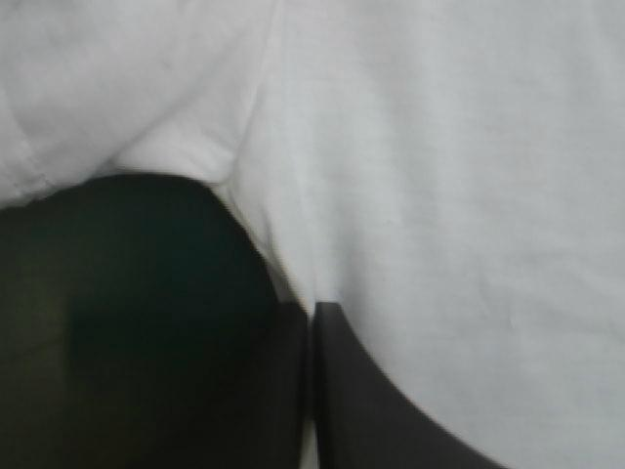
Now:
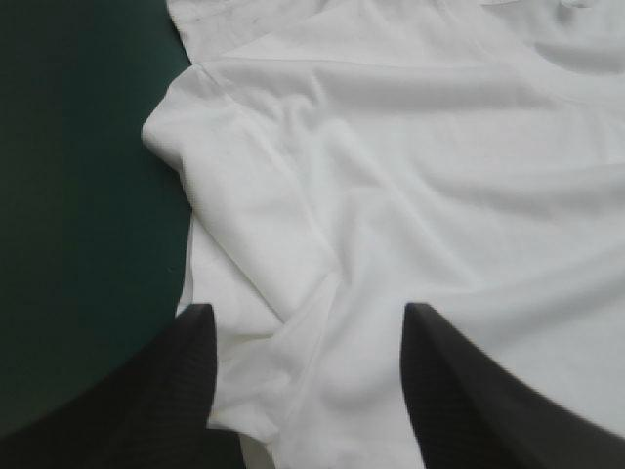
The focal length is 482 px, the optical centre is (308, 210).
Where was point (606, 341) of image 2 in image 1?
out of view
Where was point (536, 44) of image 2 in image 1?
out of view
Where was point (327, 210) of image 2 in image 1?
out of view
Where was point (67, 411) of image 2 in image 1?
on the gripper
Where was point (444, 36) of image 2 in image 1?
out of view
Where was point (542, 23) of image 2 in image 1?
out of view
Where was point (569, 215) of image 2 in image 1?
out of view
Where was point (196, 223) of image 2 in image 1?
out of view
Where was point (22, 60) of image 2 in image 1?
out of view
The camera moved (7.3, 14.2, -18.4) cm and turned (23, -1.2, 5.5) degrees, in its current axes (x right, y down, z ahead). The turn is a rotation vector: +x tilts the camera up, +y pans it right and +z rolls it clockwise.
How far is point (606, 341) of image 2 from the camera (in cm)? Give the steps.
Same point in image 1: out of view, so can't triangulate
Estimated depth ~ 24.9 cm
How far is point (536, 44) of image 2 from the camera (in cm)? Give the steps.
Same point in image 1: out of view, so can't triangulate
Estimated depth ~ 31.7 cm
